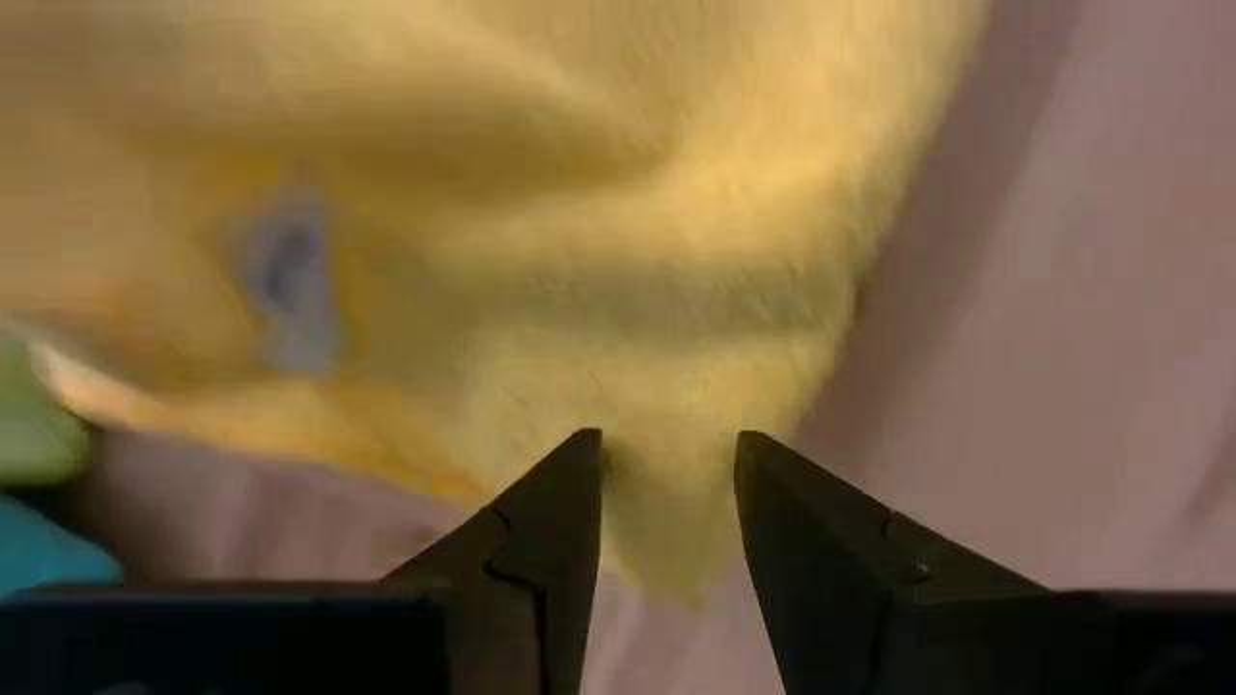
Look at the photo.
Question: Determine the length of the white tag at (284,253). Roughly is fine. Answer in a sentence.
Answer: The overall length of the white tag at (284,253) works out to 3 cm.

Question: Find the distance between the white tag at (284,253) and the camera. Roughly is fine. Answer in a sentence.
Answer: Measured from the camera, the white tag at (284,253) is 12 cm away.

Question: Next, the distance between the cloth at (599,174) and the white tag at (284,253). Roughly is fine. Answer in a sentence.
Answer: The white tag at (284,253) lies at a distance from the cloth at (599,174) of about 6 cm.

